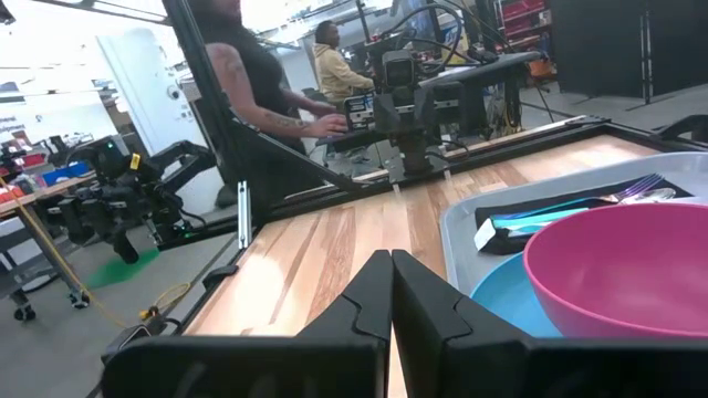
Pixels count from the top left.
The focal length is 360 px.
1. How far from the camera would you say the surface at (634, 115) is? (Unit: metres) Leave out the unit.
3.14
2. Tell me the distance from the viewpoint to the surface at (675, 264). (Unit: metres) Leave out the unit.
0.26
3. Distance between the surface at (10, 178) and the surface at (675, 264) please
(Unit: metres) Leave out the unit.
4.67
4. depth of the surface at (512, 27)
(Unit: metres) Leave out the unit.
4.81
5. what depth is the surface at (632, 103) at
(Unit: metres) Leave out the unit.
3.44
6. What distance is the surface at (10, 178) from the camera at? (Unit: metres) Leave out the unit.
3.35
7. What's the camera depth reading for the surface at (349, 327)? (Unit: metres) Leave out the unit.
0.06
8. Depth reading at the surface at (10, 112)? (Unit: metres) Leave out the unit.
3.74
